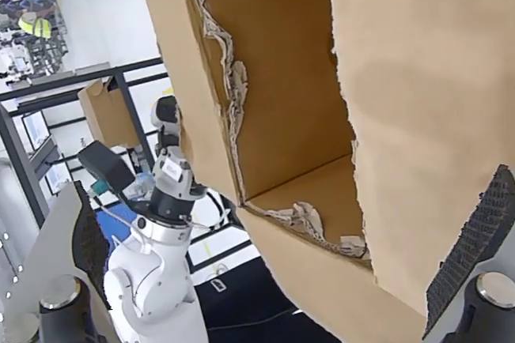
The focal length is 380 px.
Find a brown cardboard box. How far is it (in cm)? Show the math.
Location: (106, 111)
Edges: (95, 82), (119, 146)
Apparent size = √((119 − 95)² + (146 − 82)²) = 68 px
Real size ≈ 21.8 cm
Depth = focal length × real size / apparent size = 380 × 21.8 / 68 = 121.8 cm
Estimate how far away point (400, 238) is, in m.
0.19
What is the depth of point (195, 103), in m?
0.36
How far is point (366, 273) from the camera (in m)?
0.23
